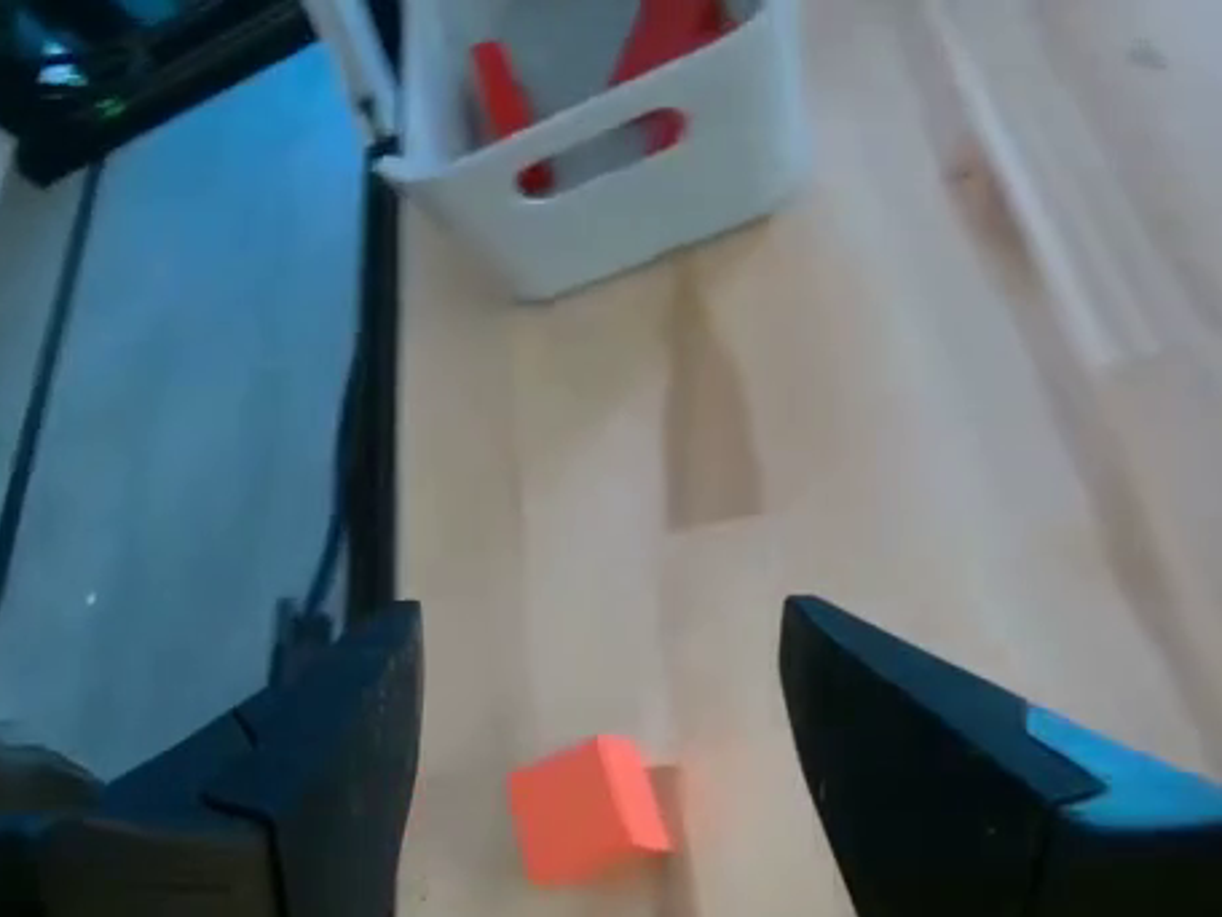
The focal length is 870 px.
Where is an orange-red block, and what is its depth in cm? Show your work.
Pixel: (585, 808)
Opposite edges: (519, 832), (651, 788)
Size in the image = √((651 - 519)² + (832 - 788)²) = 139 px
Physical size ≈ 3.8 cm
Depth = focal length × physical size / size in the image = 870 × 3.8 / 139 = 23.8 cm
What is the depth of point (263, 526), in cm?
134.7
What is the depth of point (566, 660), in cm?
27.3
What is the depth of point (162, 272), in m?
1.777
